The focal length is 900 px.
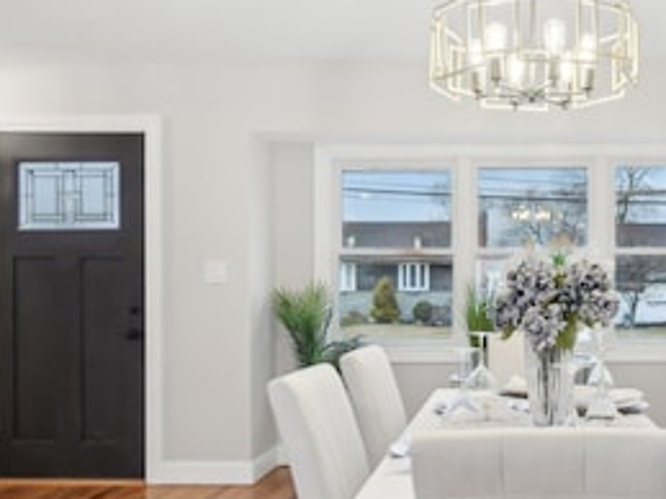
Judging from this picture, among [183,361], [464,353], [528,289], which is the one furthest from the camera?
[183,361]

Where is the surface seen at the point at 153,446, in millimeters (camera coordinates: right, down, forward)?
(-1009, 1153, 5592)

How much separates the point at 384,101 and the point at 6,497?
3049 millimetres

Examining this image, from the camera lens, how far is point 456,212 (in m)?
5.87

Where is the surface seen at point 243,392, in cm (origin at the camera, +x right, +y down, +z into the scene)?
(-50, 84, 550)

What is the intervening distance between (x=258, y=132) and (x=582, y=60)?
3129 mm

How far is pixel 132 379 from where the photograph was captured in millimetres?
5659

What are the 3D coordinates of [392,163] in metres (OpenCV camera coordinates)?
(0.40, -0.56, 6.00)

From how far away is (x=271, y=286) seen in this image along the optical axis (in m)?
5.92

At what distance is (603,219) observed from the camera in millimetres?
5643

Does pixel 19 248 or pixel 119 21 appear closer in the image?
pixel 119 21

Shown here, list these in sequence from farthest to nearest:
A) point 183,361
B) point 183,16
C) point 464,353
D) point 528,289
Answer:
point 183,361, point 183,16, point 464,353, point 528,289

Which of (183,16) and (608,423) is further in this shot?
(183,16)

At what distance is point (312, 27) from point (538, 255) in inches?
105

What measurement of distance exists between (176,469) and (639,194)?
10.9 feet

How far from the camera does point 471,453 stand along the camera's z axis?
1.56 m

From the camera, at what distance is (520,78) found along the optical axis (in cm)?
272

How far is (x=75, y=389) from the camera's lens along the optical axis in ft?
18.8

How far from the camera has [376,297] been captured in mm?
6016

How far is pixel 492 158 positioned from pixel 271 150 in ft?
4.63

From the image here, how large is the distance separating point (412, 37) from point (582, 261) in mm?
2705

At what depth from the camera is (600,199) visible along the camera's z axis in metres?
5.65

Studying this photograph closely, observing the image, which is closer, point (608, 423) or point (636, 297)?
point (608, 423)
